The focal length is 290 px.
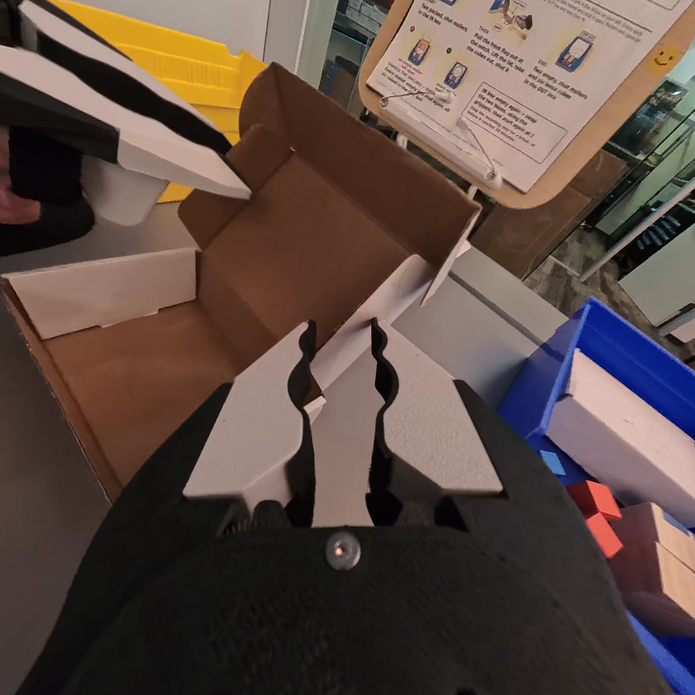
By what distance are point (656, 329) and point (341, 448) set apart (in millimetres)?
4470

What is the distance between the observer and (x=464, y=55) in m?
0.379

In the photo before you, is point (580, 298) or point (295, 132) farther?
point (580, 298)

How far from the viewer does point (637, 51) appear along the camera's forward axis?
12.37 inches

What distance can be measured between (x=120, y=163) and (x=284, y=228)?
0.290ft

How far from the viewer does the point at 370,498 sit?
206 millimetres

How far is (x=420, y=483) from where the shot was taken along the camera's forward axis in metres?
0.066

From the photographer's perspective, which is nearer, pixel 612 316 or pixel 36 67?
pixel 36 67

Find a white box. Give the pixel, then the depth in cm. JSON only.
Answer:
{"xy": [624, 432], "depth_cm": 27.5}

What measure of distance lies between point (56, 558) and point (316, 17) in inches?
155.06

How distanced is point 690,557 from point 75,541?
416 millimetres

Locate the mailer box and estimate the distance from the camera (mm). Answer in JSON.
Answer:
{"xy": [308, 240], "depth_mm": 190}

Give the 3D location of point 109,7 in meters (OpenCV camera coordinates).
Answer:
(-1.546, -2.215, 1.897)

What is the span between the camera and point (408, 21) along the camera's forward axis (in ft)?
1.306

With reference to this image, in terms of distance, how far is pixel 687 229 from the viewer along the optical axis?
3.259 metres

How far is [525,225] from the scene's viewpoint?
2.352 meters

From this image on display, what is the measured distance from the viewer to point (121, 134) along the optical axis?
122mm

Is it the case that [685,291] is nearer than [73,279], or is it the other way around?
[73,279]

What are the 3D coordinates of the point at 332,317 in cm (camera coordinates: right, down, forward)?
(-0.9, -1.9, 18.1)
